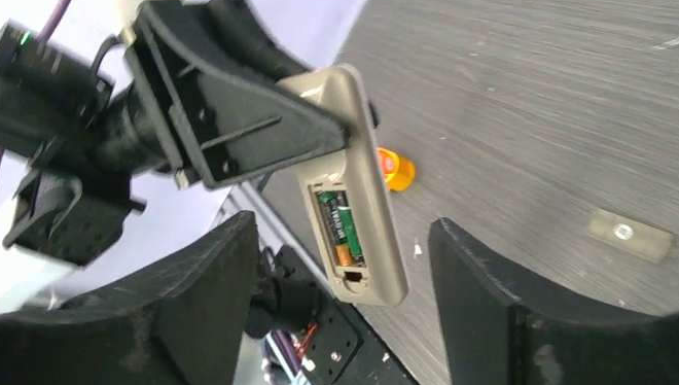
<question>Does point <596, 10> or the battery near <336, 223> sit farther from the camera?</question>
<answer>It's point <596, 10>.</answer>
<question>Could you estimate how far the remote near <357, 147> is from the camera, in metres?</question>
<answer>The camera is 0.212 m from the remote near <357, 147>.</answer>
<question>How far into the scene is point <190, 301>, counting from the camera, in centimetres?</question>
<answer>Estimated at 9.1 cm.</answer>
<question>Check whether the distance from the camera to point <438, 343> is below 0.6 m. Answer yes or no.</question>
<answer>Yes</answer>
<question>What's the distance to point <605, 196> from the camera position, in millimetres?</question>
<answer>About 358 mm from the camera.</answer>
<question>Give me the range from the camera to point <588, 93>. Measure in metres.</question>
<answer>It's roughly 0.389 m from the lens.</answer>
